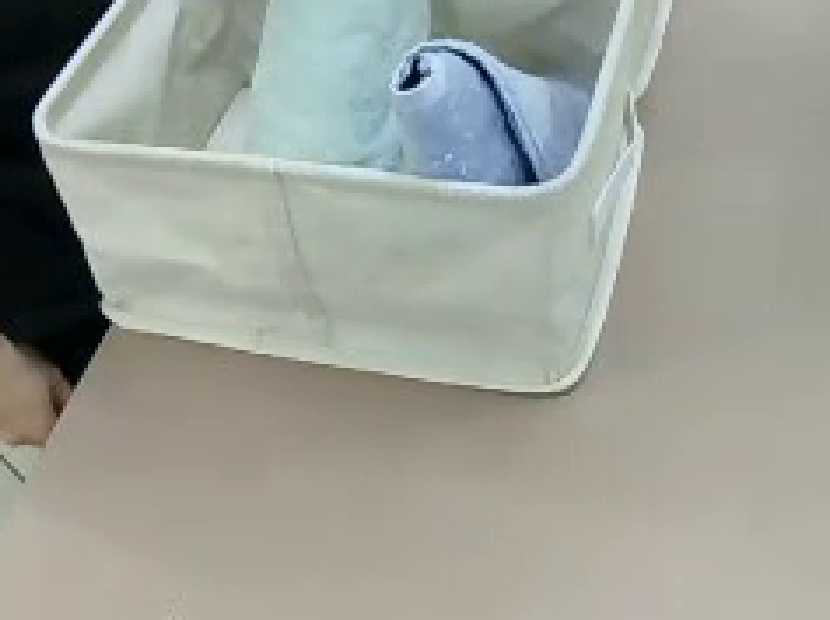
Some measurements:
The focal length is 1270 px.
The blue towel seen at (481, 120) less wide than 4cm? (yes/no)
No
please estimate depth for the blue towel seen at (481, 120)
56.2cm
